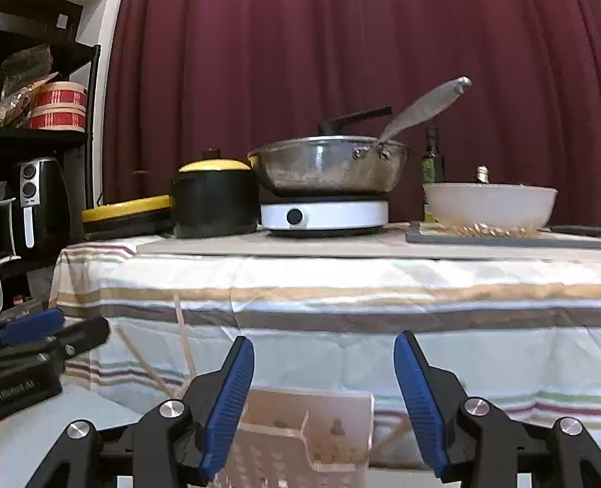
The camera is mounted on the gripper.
Prompt: What distance is pixel (95,118) from the camera at? No need to be exact.
Response: Roughly 102 centimetres.

Prompt: Please report the distance between the lens and pixel (490,34). No need to be exact.
Response: Roughly 72 centimetres.

Prompt: Farther one, pixel (563,310) or pixel (115,129)?
Response: Pixel (115,129).

Prompt: So how far away from us is pixel (555,309) in this picture? No need to be exact.
Response: Roughly 33 centimetres.

Prompt: Which of pixel (481,224) and pixel (331,36) is at the front, depth-wise?
Response: Pixel (481,224).

